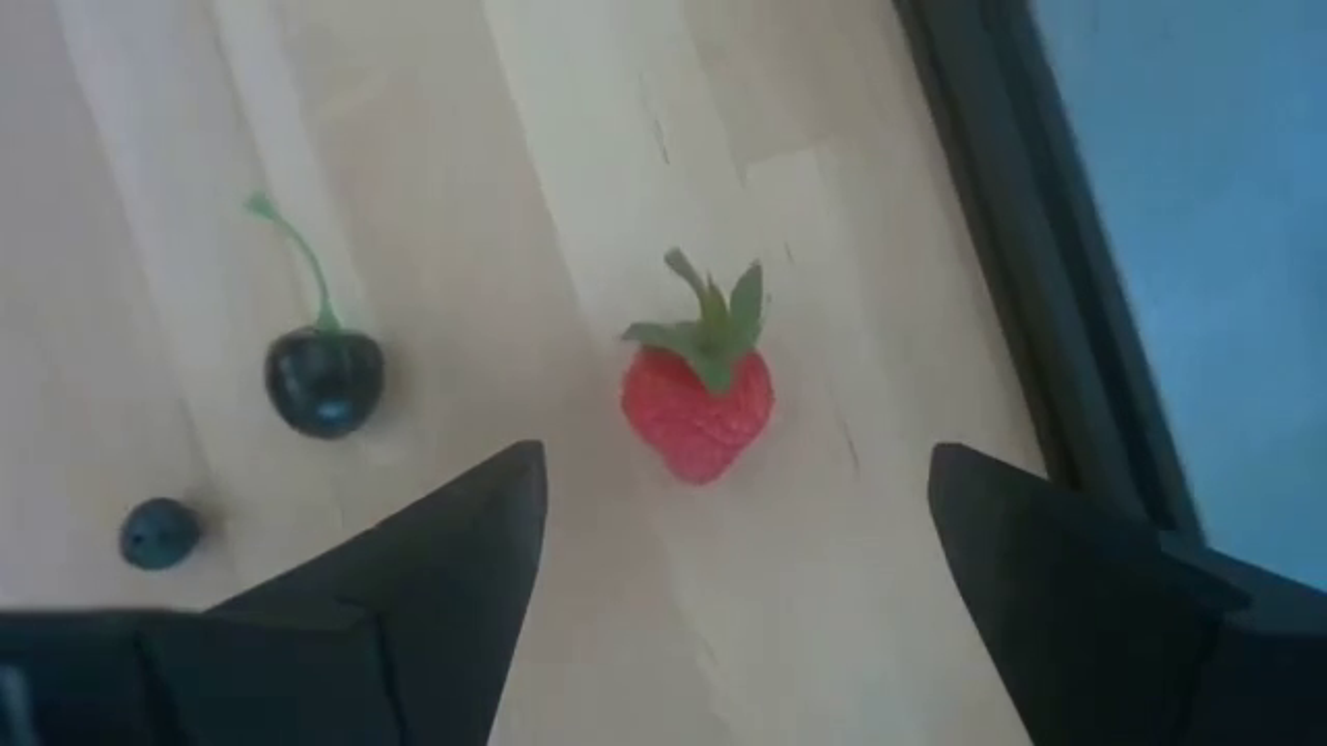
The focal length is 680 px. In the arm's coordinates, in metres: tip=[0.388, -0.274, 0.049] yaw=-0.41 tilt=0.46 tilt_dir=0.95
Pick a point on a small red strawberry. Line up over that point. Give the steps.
Small red strawberry: at (697, 392)
Where the gripper would land: (688, 472)
Gap right in the picture ≈ 0.000 m
Gap up in the picture ≈ 0.017 m
Picture right, in the arm's axes = (cos(yaw), sin(yaw)) = (cos(-0.41), sin(-0.41)) = (0.917, -0.399)
Picture up, in the arm's axes = (-sin(yaw), cos(yaw)) = (0.399, 0.917)
Move = gap right * picture right + gap up * picture up = 0.000 * (0.917, -0.399) + 0.017 * (0.399, 0.917) = (0.007, 0.016) m
New position = tip + move = (0.388, -0.274) + (0.007, 0.016) = (0.395, -0.258) m
Distance to move = sqrt(0.007^2 + 0.016^2) = 0.017 m
Lined up before the move (within 0.02 m)? 0.017 < 0.02, so yes
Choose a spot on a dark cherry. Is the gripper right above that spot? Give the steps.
Dark cherry: at (324, 363)
Where the gripper would land: (688, 472)
Gap right in the picture ≈ -0.078 m
Gap up in the picture ≈ 0.023 m
Picture right, in the arm's axes = (cos(yaw), sin(yaw)) = (cos(-0.41), sin(-0.41)) = (0.917, -0.399)
Picture up, in the arm's axes = (-sin(yaw), cos(yaw)) = (0.399, 0.917)
Move = gap right * picture right + gap up * picture up = -0.078 * (0.917, -0.399) + 0.023 * (0.399, 0.917) = (-0.062, 0.052) m
New position = tip + move = (0.388, -0.274) + (-0.062, 0.052) = (0.326, -0.222) m
Distance to move = sqrt((-0.062)^2 + 0.052^2) = 0.081 m
Lined up (within 0.02 m)? 0.081 >= 0.02, so no
